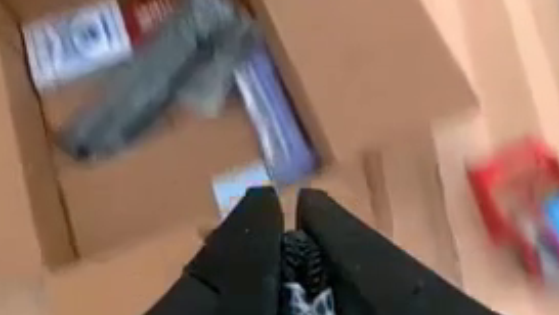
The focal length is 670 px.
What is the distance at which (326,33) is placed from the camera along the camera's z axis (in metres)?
0.490

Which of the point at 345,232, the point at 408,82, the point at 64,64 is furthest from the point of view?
the point at 64,64

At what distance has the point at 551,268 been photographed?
468 mm

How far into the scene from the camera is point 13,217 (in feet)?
1.455

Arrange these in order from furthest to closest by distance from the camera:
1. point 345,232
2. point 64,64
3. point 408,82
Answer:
1. point 64,64
2. point 408,82
3. point 345,232

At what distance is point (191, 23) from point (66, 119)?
0.453 ft

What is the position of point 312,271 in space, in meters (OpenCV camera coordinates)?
(0.004, 0.015, 0.091)

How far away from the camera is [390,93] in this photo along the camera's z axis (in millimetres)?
467

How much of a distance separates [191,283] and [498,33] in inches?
22.45

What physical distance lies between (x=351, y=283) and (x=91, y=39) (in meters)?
0.546

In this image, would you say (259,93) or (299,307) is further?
(259,93)

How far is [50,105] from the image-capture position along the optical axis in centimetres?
57.5

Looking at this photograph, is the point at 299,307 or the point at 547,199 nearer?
the point at 299,307

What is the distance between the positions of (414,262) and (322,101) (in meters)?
0.397

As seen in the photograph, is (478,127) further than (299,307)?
Yes

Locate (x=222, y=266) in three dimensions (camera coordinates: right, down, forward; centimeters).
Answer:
(-0.7, 1.2, 7.6)

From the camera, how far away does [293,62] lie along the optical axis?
489 mm

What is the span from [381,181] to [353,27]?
130 mm

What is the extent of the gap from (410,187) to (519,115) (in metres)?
0.110

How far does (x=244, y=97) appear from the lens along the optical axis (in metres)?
0.560

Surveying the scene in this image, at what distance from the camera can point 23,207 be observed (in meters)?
0.451

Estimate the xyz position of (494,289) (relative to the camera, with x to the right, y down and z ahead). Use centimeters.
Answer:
(15.5, 9.5, 50.6)

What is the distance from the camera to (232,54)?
0.565m
